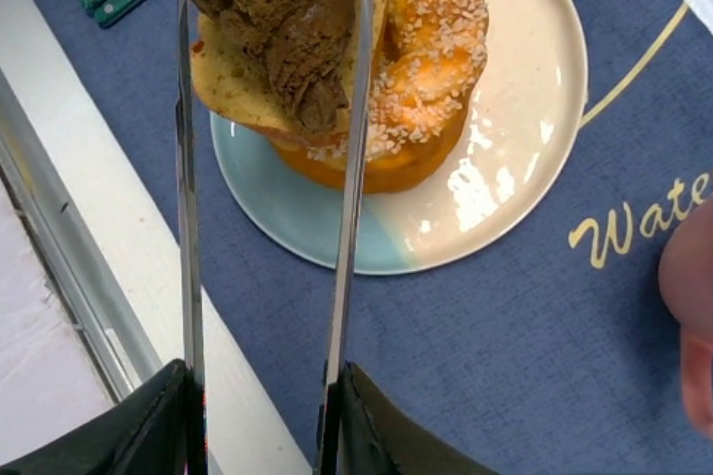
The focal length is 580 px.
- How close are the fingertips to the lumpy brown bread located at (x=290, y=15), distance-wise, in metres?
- 0.129 m
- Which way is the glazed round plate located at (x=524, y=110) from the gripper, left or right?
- Right
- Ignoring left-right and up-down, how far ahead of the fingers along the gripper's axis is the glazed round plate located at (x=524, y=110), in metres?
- 0.196 m
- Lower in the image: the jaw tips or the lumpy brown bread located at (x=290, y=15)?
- The jaw tips
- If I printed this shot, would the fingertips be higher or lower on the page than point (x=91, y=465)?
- Higher
